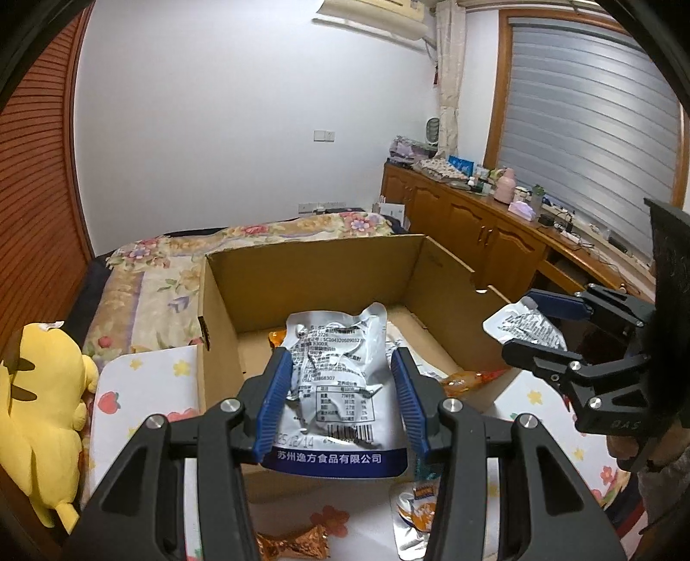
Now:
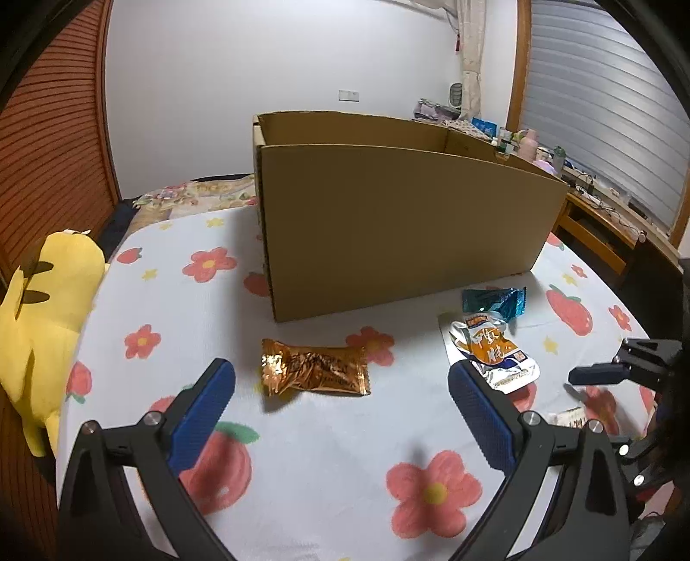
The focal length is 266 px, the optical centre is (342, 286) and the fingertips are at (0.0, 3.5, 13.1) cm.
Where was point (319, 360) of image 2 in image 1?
[291, 546]
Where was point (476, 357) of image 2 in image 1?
[415, 526]
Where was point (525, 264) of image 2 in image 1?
[489, 400]
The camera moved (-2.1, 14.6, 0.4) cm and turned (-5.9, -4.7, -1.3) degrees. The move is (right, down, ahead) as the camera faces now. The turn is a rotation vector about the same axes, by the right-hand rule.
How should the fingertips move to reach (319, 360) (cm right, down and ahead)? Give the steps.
Match in image 1: (291, 546)
Lens distortion: too large to triangulate
Estimated depth ≈ 14.6 cm
Right of the camera = (x − centre x) × depth ÷ focal length = (319 − 342) × 14.6 ÷ 266 = -1.3 cm
Down from the camera = (y − centre y) × depth ÷ focal length = (360 − 286) × 14.6 ÷ 266 = 4.1 cm
From the fingertips = (right, down, depth) − fingertips = (-1.3, 4.1, 14.6) − (0.0, 3.5, 13.1) = (-1.3, 0.6, 1.5) cm
Between the fingers? maybe
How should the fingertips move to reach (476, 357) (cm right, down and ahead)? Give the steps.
Match in image 1: (415, 526)
Lens distortion: too large to triangulate
Estimated depth ≈ 16.4 cm
Right of the camera ≈ 9.3 cm
Down from the camera ≈ 5.0 cm
From the fingertips = (right, down, depth) − fingertips = (9.3, 5.0, 16.4) − (0.0, 3.5, 13.1) = (9.3, 1.5, 3.3) cm
Between the fingers? no
